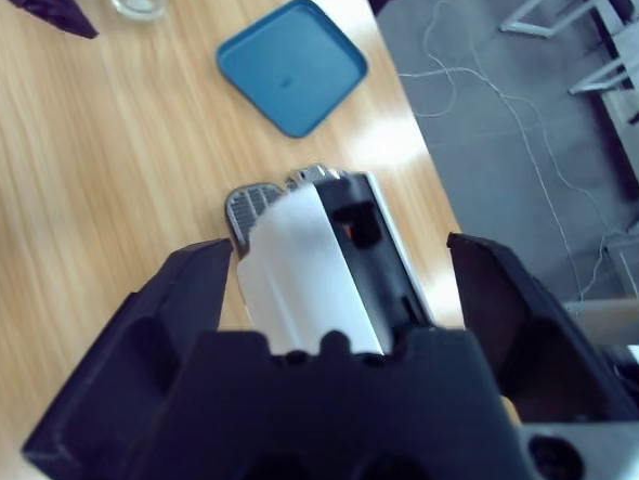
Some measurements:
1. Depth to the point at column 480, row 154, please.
~1.888m
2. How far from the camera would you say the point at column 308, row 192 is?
~0.233m
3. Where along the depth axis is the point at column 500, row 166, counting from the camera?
~1.946m
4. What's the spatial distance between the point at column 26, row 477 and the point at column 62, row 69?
~0.419m
